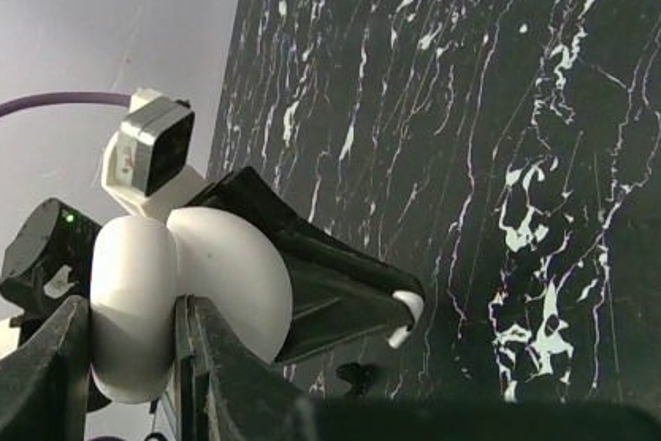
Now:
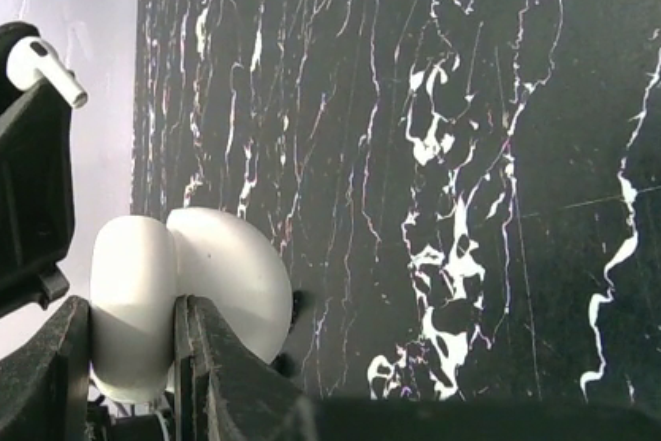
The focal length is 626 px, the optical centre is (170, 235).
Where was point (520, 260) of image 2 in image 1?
[610, 340]
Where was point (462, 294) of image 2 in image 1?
[548, 369]
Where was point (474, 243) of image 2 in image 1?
[564, 323]
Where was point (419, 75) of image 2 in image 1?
[516, 172]
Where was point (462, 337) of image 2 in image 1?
hidden
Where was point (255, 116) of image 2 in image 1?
[340, 200]
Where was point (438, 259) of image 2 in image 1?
[525, 337]
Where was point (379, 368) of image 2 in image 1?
hidden
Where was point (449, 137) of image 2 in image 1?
[543, 227]
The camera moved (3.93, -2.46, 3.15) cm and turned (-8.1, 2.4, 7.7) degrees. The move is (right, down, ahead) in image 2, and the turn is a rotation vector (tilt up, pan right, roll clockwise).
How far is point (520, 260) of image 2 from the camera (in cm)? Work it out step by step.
Same point in image 1: (610, 340)
Lens distortion: too large to triangulate
Depth ≈ 21.3 cm
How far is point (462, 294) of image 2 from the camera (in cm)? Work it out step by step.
Same point in image 1: (548, 369)
Lens distortion: small
With the camera's turn undone = (548, 369) rotated by (8.1, -2.4, -7.7) degrees = (516, 229)
Parallax in y = 229 − 294 = -65 px
Pixels from centre = 229 − 235 = -6 px
Depth = (focal length × move down − pixels from centre × move ahead) / parallax = (626 × (-2.46) − (-6) × 3.15) / (-65) = (-1539.96 − (-18.9)) / (-65) = -1521.06 / (-65) = 23.4 cm
